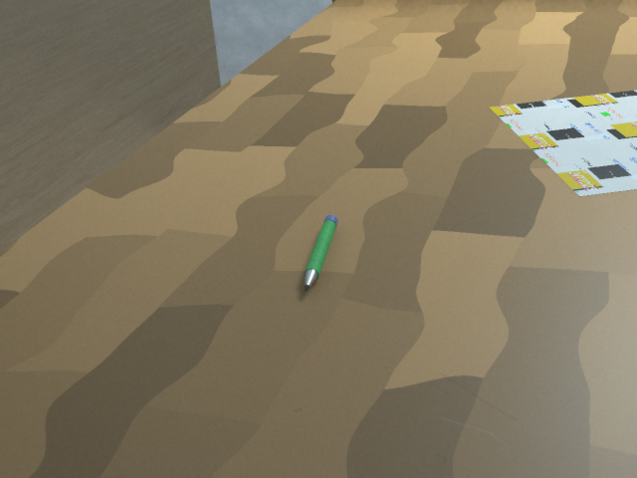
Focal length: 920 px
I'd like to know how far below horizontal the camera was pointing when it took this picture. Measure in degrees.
25
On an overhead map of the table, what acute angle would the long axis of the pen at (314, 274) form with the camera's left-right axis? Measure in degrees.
80
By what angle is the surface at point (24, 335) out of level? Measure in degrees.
0
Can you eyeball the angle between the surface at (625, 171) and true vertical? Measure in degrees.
90
